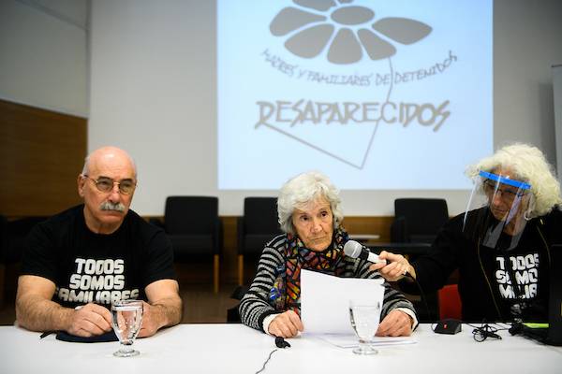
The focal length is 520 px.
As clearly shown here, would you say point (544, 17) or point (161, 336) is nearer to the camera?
point (161, 336)

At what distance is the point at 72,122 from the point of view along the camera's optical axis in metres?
5.99

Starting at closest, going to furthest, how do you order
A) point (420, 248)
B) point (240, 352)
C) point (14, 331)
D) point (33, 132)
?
point (240, 352), point (14, 331), point (420, 248), point (33, 132)

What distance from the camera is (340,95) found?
5957 millimetres

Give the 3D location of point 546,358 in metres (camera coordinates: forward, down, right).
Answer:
(1.36, 0.45, 0.70)

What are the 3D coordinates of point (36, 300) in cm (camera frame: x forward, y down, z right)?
(174, 38, -82)

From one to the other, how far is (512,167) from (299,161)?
404 cm

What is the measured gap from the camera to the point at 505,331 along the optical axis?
5.57ft

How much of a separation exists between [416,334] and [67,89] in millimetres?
5389

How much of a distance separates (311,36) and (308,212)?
4499 mm

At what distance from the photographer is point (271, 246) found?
208 centimetres

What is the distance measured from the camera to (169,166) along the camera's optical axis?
6.18m

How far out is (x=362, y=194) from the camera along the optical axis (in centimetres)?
608

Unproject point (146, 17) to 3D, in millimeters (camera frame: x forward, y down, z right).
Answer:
(6191, -2031, -1606)

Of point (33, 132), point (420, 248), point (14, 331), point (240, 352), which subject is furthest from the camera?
point (33, 132)

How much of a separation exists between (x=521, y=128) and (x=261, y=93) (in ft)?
10.2

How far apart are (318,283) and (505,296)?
95 cm

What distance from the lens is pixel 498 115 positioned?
6164mm

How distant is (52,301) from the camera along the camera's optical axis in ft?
6.07

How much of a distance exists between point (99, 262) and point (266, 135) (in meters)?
4.06

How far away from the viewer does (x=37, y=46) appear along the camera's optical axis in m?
5.53

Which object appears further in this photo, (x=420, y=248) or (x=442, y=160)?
(x=442, y=160)

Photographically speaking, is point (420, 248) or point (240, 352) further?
point (420, 248)
